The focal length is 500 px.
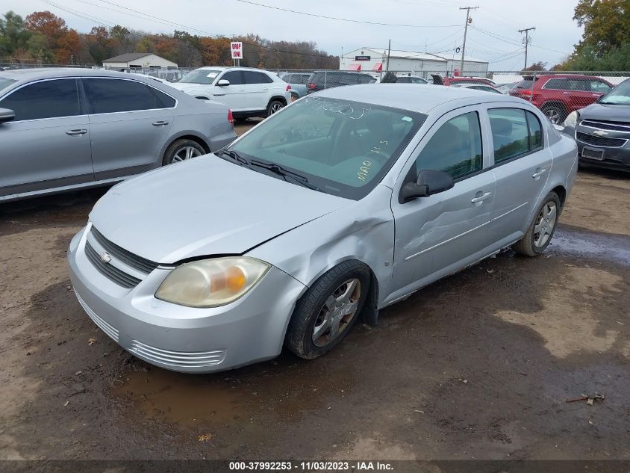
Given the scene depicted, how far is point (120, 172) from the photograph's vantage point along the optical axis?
6.18m

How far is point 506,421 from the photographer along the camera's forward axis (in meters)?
2.80

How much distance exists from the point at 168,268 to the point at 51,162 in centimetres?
373

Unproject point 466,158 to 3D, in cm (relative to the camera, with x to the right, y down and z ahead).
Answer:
(118, -61, 392)

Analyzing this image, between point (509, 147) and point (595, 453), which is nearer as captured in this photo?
point (595, 453)

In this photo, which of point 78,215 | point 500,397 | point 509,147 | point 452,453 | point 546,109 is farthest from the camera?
point 546,109

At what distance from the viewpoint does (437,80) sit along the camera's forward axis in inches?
840

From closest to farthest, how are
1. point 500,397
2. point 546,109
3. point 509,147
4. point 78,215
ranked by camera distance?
point 500,397 < point 509,147 < point 78,215 < point 546,109

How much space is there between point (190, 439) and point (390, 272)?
1.62m

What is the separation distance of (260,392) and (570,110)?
48.6 ft

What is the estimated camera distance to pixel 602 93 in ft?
48.4

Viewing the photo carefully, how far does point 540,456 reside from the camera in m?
2.56

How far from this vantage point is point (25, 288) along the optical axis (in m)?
4.10

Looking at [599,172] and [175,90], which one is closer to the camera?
[175,90]

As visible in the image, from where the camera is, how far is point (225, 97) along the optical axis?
1426 centimetres

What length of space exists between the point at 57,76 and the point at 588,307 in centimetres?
589

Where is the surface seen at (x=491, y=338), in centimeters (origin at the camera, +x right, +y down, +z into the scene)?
(128, 74, 366)

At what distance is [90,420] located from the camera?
2.65 meters

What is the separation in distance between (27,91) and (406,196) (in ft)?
14.7

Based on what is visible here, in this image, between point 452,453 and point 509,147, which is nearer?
point 452,453

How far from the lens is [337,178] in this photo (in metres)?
3.43

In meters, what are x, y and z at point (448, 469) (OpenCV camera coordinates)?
(0.65, 1.13, 2.44)

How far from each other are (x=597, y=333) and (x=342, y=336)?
204cm
